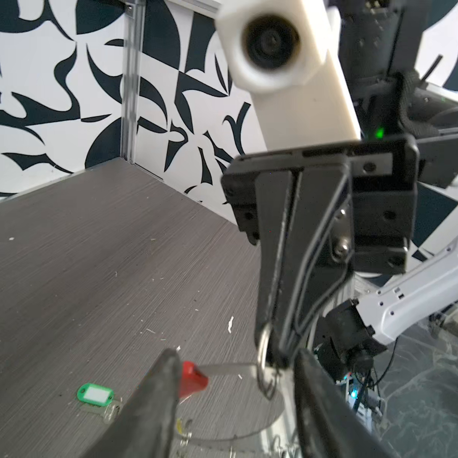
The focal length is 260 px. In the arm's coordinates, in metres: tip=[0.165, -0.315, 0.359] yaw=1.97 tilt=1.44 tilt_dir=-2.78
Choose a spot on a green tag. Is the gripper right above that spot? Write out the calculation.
Green tag: at (95, 395)
Spot straight below the gripper: below the image
Offset right in the image ≈ -0.100 m
Offset up in the image ≈ 0.117 m
Image right, in the arm's axes = (cos(yaw), sin(yaw)) = (cos(1.97), sin(1.97)) = (-0.389, 0.921)
Image up, in the arm's axes = (-sin(yaw), cos(yaw)) = (-0.921, -0.389)
Move = offset right × image right + offset up × image up = -0.100 × (-0.389, 0.921) + 0.117 × (-0.921, -0.389) = (-0.069, -0.138) m
New position = tip + move = (0.165, -0.315) + (-0.069, -0.138) = (0.096, -0.453) m
Length of the move = √((-0.069)² + (-0.138)²) = 0.154 m
Lined up (within 0.02 m)? 0.154 ≥ 0.02, so no
